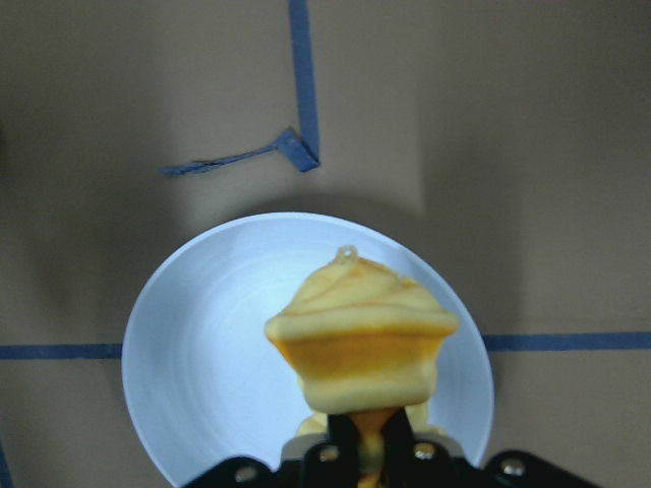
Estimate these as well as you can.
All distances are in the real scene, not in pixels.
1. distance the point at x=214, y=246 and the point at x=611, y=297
Roughly 0.206 meters.
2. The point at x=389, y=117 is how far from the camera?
Around 0.235 meters.
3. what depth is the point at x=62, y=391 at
Somewhere near 0.297 meters.
